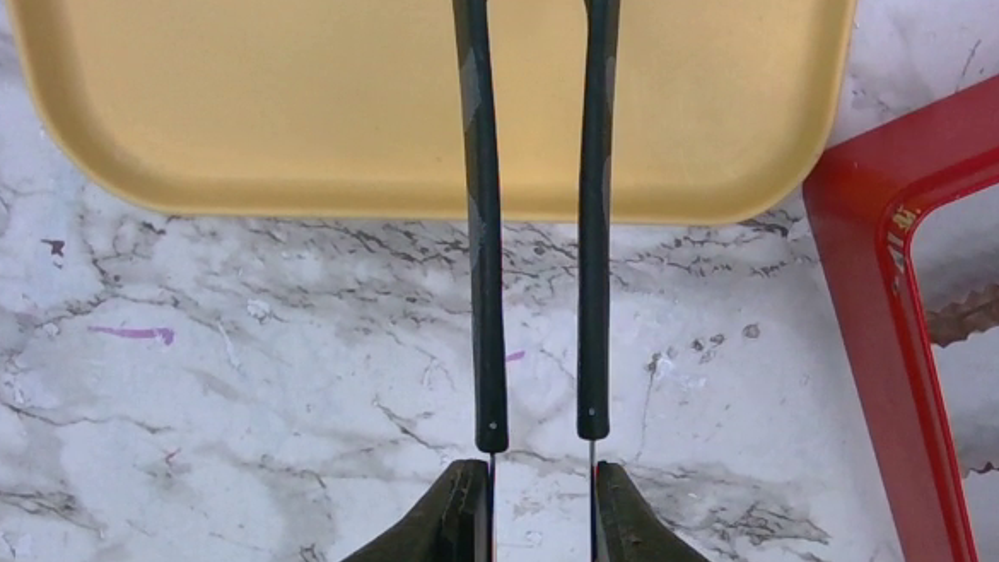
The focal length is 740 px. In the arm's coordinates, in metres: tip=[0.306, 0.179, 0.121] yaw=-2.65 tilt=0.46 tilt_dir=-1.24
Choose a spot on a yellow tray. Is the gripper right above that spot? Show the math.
Yellow tray: at (320, 105)
Spot straight below the gripper: (529, 309)
Gap right in the picture ~ -0.058 m
Gap up in the picture ~ 0.065 m
Picture right, in the arm's axes = (cos(yaw), sin(yaw)) = (cos(-2.65), sin(-2.65)) = (-0.882, -0.472)
Picture up, in the arm's axes = (-sin(yaw), cos(yaw)) = (0.472, -0.882)
Move = gap right * picture right + gap up * picture up = -0.058 * (-0.882, -0.472) + 0.065 * (0.472, -0.882) = (0.082, -0.030) m
New position = tip + move = (0.306, 0.179) + (0.082, -0.030) = (0.388, 0.149) m
Length of the move = sqrt(0.082**2 + (-0.030)**2) = 0.087 m
Lined up (within 0.02 m)? 0.087 >= 0.02, so no
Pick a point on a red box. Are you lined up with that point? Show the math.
Red box: at (868, 310)
Spot straight below the gripper: (529, 309)
Gap right in the picture ~ 0.099 m
Gap up in the picture ~ 0.007 m
Picture right, in the arm's axes = (cos(yaw), sin(yaw)) = (cos(-2.65), sin(-2.65)) = (-0.882, -0.472)
Picture up, in the arm's axes = (-sin(yaw), cos(yaw)) = (0.472, -0.882)
Move = gap right * picture right + gap up * picture up = 0.099 * (-0.882, -0.472) + 0.007 * (0.472, -0.882) = (-0.084, -0.053) m
New position = tip + move = (0.306, 0.179) + (-0.084, -0.053) = (0.222, 0.126) m
Length of the move = sqrt((-0.084)**2 + (-0.053)**2) = 0.099 m
Lined up (within 0.02 m)? 0.099 >= 0.02, so no
